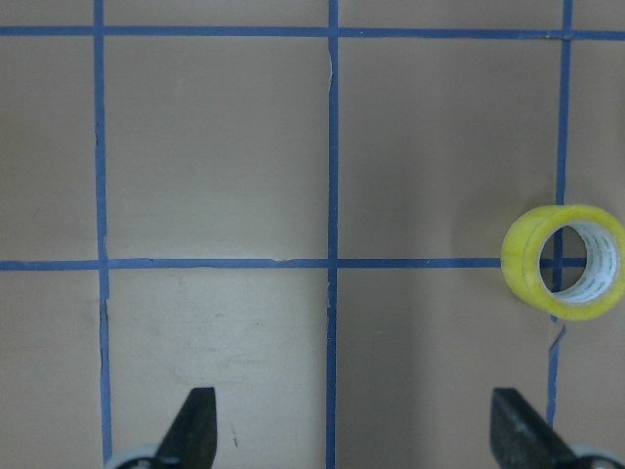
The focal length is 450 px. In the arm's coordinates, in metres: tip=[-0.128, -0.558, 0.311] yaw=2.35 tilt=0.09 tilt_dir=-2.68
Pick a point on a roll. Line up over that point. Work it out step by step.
Roll: pixel (564, 263)
Spot straight below the gripper: (320, 282)
Offset right in the picture ≈ 0.266 m
Offset up in the picture ≈ 0.015 m
Picture right, in the arm's axes = (cos(yaw), sin(yaw)) = (cos(2.35), sin(2.35)) = (-0.703, 0.711)
Picture up, in the arm's axes = (-sin(yaw), cos(yaw)) = (-0.711, -0.703)
Move = offset right × picture right + offset up × picture up = 0.266 × (-0.703, 0.711) + 0.015 × (-0.711, -0.703) = (-0.198, 0.179) m
New position = tip + move = (-0.128, -0.558) + (-0.198, 0.179) = (-0.326, -0.379) m
Length of the move = √((-0.198)² + 0.179²) = 0.267 m
Already lined up (within 0.02 m)? 0.267 ≥ 0.02, so no
